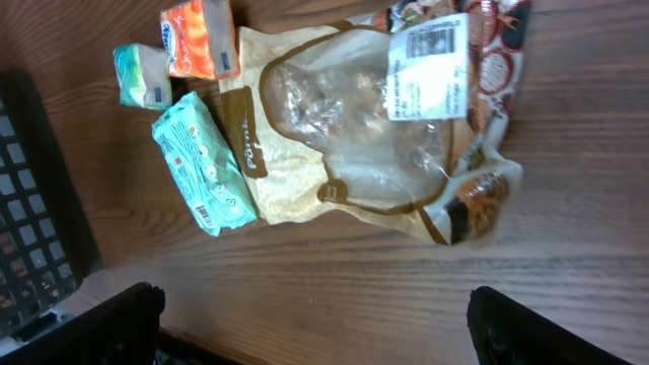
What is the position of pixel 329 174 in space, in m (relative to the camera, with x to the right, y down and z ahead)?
(0.005, -0.004, 0.233)

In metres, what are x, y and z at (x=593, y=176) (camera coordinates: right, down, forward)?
(0.144, -0.002, 0.172)

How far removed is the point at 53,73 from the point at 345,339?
0.485 m

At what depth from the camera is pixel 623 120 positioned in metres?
0.159

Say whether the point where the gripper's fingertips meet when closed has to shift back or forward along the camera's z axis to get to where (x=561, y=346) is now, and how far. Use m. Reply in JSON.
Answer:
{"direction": "back", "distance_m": 0.033}

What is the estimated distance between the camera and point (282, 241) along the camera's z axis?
0.306 meters

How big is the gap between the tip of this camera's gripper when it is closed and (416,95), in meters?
0.122

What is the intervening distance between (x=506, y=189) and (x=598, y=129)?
5.4cm

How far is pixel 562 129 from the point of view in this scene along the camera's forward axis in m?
0.172

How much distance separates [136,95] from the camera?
0.277m

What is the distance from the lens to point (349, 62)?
19.9 cm

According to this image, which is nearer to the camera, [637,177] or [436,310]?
[637,177]

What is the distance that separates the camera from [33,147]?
452mm

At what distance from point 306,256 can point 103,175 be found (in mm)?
325

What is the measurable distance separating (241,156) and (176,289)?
0.267m

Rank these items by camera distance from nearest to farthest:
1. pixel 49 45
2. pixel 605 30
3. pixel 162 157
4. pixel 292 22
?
pixel 605 30 → pixel 292 22 → pixel 162 157 → pixel 49 45

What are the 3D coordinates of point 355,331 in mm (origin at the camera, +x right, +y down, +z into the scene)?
(30, 135, 294)

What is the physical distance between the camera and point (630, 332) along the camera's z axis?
0.608 feet

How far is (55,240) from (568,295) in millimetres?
604

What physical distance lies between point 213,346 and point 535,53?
0.467 meters

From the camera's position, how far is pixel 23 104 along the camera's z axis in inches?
17.66

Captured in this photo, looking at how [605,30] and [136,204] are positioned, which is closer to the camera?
[605,30]

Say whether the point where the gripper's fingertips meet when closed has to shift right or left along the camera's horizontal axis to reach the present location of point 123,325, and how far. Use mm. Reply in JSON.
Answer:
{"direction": "left", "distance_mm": 48}

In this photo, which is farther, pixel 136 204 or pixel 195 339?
pixel 195 339

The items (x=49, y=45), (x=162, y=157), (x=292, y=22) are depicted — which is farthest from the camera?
(x=49, y=45)

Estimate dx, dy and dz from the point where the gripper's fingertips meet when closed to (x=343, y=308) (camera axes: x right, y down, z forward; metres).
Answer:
(0.019, 0.079, 0.198)

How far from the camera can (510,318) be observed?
0.248 ft
